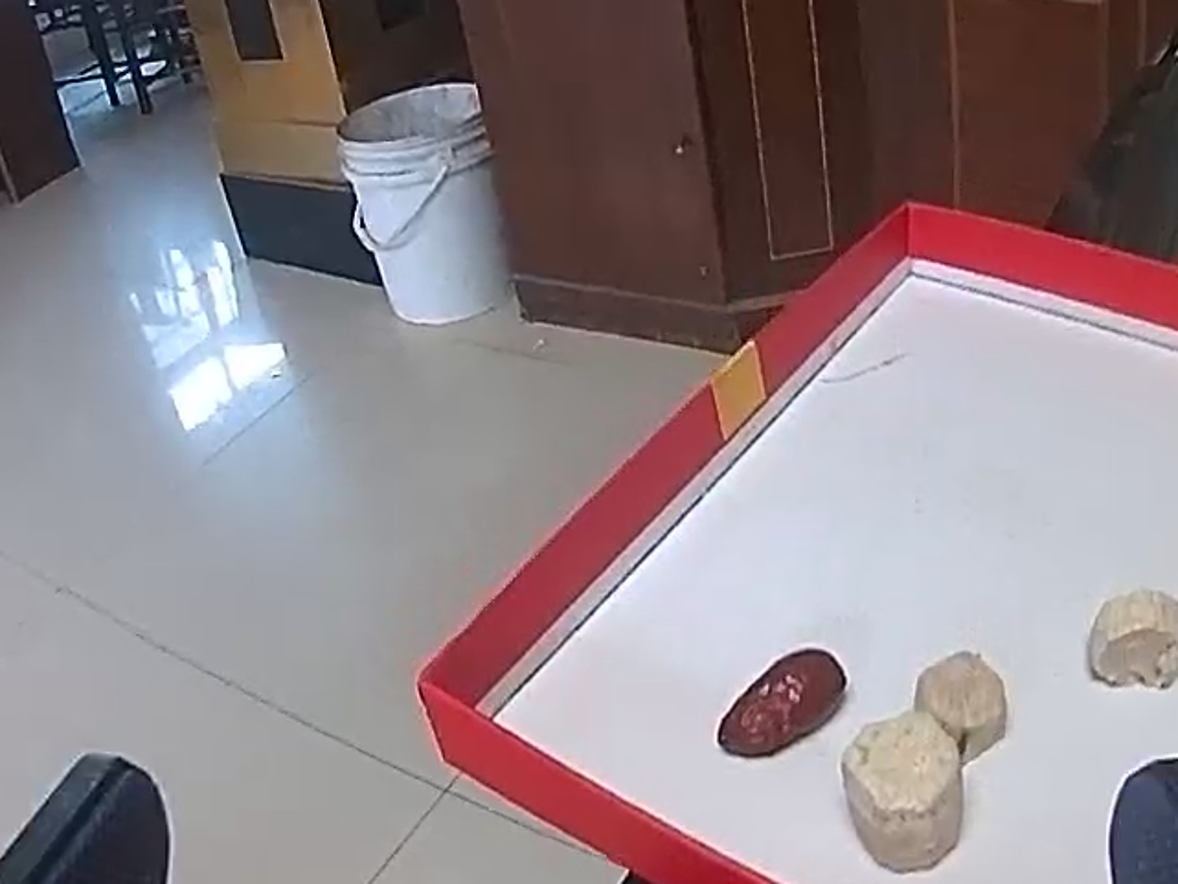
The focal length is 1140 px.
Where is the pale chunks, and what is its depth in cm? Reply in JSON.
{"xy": [905, 789], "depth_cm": 21.0}
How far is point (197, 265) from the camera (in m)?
2.422
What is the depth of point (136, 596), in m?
1.506
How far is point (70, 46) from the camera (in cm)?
384.0
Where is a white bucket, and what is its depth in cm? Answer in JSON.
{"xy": [427, 206], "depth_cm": 190.1}
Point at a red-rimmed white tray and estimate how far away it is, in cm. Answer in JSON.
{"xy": [616, 546], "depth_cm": 29.3}
